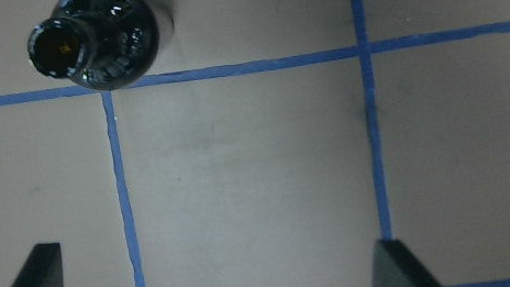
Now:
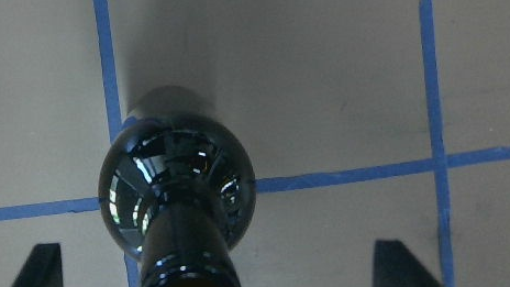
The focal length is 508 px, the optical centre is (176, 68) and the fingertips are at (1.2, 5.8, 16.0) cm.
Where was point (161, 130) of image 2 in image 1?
out of view
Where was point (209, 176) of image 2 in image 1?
[119, 19]
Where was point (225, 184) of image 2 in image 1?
[132, 29]
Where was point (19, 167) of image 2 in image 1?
[22, 62]
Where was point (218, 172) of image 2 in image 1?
[127, 20]
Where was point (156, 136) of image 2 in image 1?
out of view
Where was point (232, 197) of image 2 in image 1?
[136, 38]
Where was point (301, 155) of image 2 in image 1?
[245, 46]
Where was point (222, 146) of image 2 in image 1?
[136, 7]
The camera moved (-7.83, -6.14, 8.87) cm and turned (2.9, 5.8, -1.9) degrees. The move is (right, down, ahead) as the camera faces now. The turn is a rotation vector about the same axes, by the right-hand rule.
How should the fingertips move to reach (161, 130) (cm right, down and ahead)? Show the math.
Match in image 1: out of view, so can't triangulate
Estimated depth ≈ 22.5 cm
Right of the camera = (x − centre x) × depth ÷ focal length = (161 − 176) × 22.5 ÷ 508 = -0.7 cm
Down from the camera = (y − centre y) × depth ÷ focal length = (130 − 68) × 22.5 ÷ 508 = 2.7 cm
From the fingertips = (right, down, depth) − fingertips = (-0.7, 2.7, 22.5) − (1.2, 5.8, 16.0) = (-1.9, -3.1, 6.5) cm
Would closing now pinch that exact spot? no
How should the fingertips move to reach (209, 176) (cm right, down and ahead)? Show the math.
Match in image 1: (119, 19)
Lens distortion: small
Corrected for the turn = (119, 19) rotated by (-2.9, -5.8, 1.9) degrees = (68, 42)
Disparity in x = 68 − 209 = -141 px
Pixels from centre = 68 − 176 = -108 px
Depth = (focal length × move right − pixels from centre × move ahead) ÷ disparity = (508 × (-7.83) − (-108) × 8.87) ÷ (-141) = (-3977.64 − (-957.96)) ÷ (-141) = -3019.68 ÷ (-141) = 21.4 cm
Right of the camera = (x − centre x) × depth ÷ focal length = (209 − 176) × 21.4 ÷ 508 = 1.4 cm
Down from the camera = (y − centre y) × depth ÷ focal length = (176 − 68) × 21.4 ÷ 508 = 4.5 cm
From the fingertips = (right, down, depth) − fingertips = (1.4, 4.5, 21.4) − (1.2, 5.8, 16.0) = (0.2, -1.3, 5.4) cm
Would closing now pinch that exact spot? no
